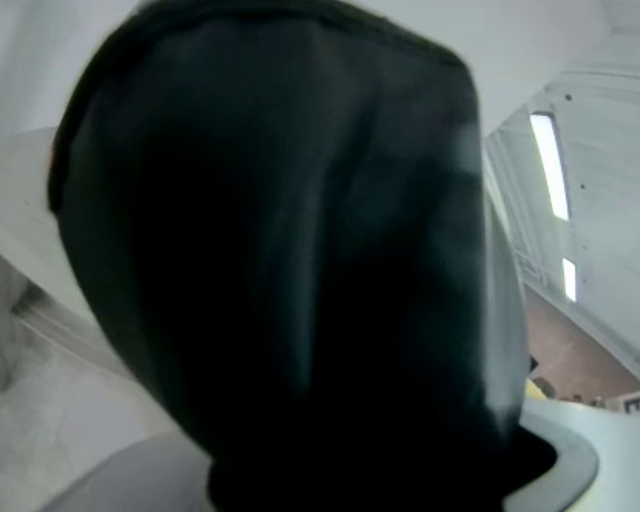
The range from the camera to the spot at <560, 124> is 1.21 m.
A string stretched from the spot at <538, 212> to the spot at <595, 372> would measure 3.58 m.
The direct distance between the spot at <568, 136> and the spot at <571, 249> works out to 2.01 m.
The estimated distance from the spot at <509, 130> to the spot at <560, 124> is 0.76 m.
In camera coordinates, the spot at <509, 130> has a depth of 1.93 m.
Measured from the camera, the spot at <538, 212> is 2.41 m away.
